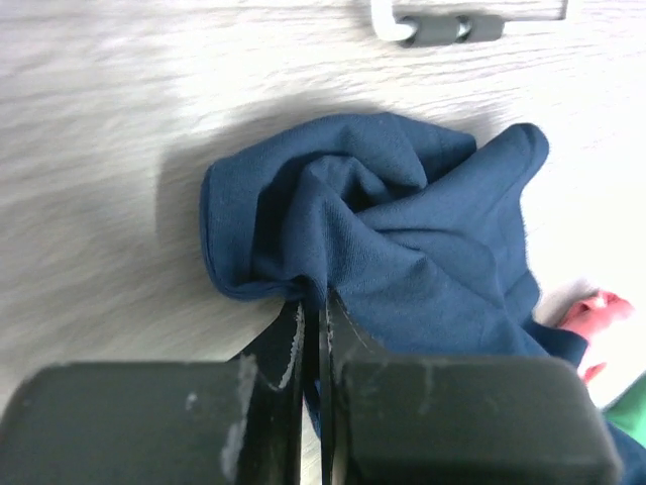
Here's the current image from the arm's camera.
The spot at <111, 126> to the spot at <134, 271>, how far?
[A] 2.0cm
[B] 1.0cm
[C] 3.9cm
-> [C]
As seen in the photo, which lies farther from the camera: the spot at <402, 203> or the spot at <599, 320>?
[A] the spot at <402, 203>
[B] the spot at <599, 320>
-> [B]
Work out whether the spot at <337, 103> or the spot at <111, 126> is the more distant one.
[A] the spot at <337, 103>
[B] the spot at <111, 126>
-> [A]
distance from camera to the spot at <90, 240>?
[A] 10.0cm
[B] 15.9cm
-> [A]
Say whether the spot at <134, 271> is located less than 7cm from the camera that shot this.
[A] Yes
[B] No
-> [B]
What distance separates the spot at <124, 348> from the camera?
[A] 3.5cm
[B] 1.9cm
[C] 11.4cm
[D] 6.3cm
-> [C]
